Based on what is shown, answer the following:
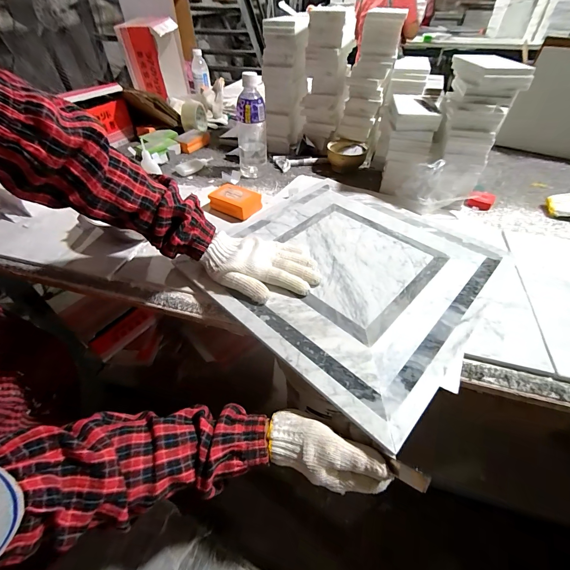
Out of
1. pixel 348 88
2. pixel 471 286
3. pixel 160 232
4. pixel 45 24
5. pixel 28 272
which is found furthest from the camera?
pixel 45 24

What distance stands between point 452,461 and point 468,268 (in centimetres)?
58.1

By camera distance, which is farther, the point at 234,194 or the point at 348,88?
the point at 348,88

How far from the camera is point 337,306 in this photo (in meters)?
0.40

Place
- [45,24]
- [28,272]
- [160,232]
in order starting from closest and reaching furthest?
[160,232] → [28,272] → [45,24]

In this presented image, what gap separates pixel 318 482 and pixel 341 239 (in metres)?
0.35

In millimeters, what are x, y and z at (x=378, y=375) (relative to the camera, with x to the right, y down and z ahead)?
(105, 102, 331)

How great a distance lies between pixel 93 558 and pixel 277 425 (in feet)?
0.99

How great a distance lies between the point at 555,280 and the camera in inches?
17.84

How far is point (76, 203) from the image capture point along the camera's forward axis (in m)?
0.31

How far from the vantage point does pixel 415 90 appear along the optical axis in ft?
2.10

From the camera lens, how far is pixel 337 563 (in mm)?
867

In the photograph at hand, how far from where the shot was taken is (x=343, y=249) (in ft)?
1.61

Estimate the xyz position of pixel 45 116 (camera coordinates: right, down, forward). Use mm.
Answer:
(-207, -145, 255)

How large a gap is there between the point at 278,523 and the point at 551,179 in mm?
1223

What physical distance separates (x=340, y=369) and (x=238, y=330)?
0.518 feet

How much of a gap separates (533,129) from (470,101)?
0.48 m

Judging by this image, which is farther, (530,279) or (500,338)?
(530,279)

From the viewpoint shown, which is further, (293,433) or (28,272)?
(28,272)

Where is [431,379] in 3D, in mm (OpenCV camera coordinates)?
(164, 106, 329)

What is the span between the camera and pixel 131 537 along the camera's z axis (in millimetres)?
388

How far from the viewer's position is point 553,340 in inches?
14.87

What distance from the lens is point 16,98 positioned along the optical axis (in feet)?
0.81
